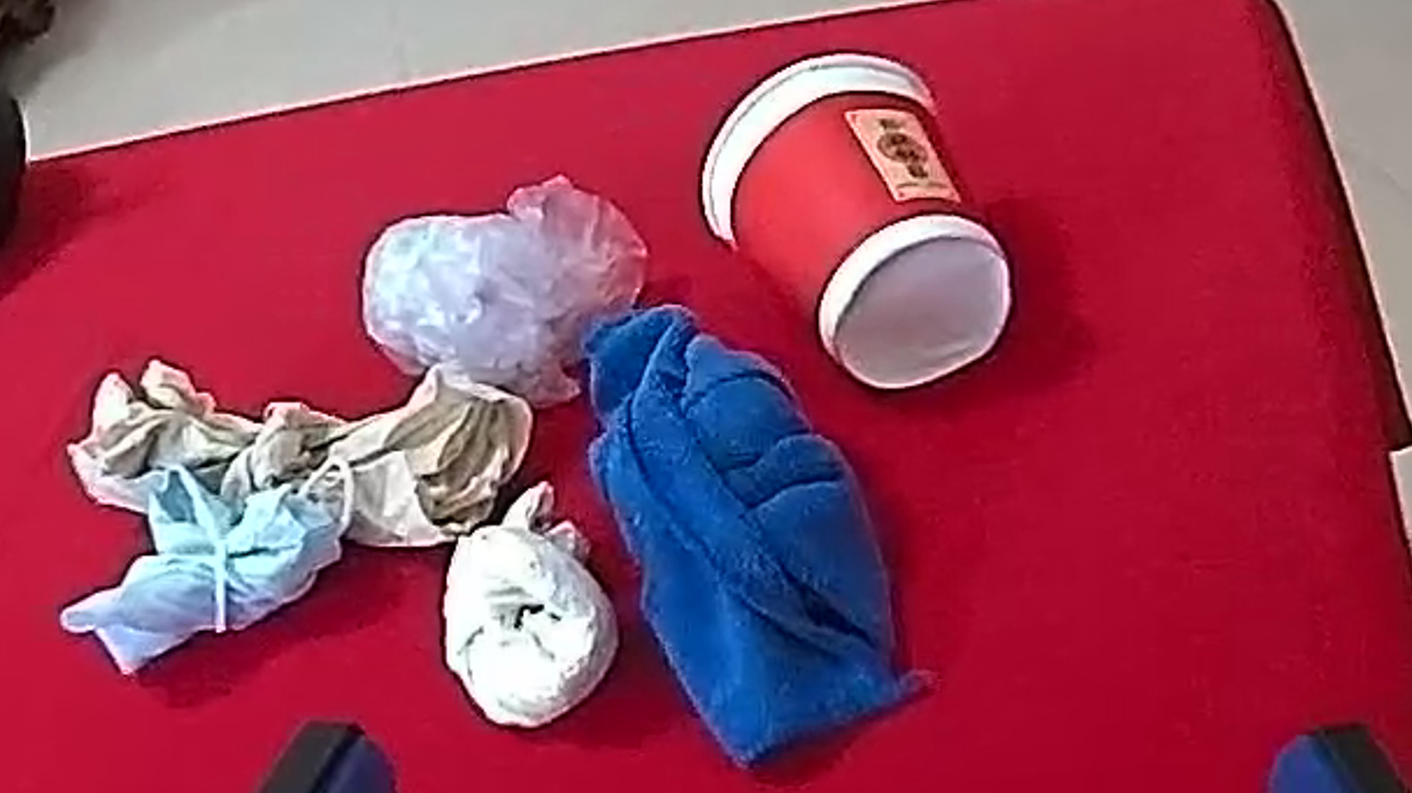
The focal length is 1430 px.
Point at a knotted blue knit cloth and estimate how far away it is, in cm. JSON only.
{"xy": [740, 510], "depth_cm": 32.1}
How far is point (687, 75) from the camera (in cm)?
57.6
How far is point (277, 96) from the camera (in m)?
1.847
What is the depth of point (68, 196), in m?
0.647
